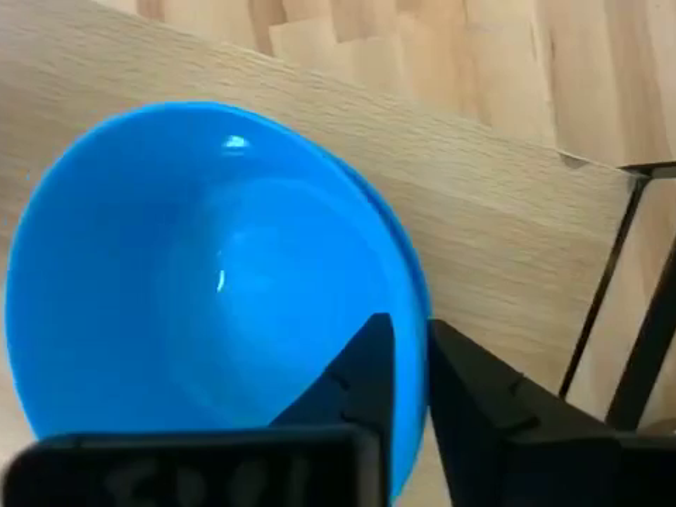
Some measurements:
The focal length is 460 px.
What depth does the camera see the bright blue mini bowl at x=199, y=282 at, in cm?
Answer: 16.9 centimeters.
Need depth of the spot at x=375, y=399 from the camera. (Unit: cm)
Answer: 6.6 centimeters.
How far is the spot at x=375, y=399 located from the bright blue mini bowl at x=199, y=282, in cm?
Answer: 11.8 centimeters.
